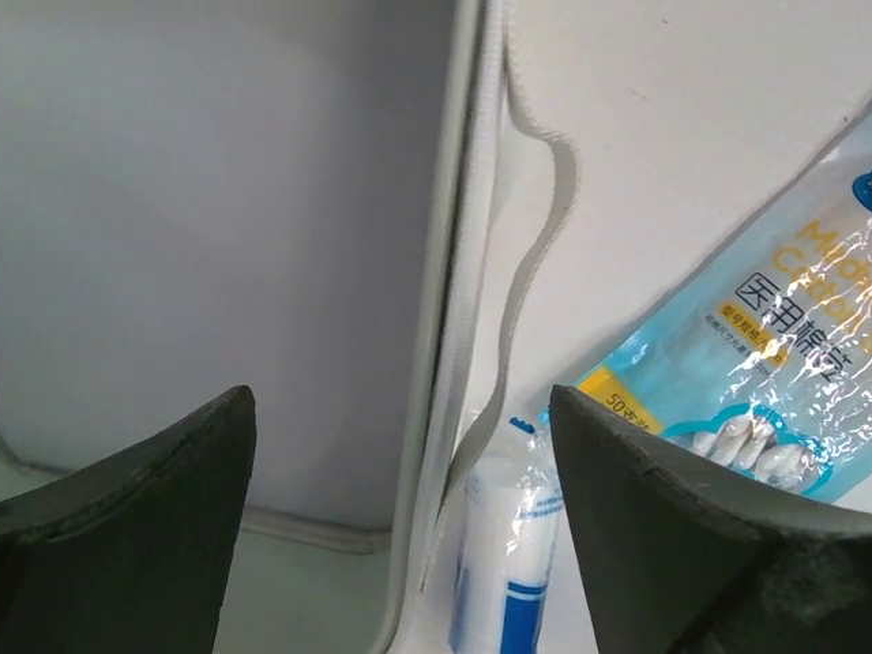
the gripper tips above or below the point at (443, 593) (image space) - above
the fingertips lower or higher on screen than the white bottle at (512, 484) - higher
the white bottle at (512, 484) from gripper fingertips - 0.091m
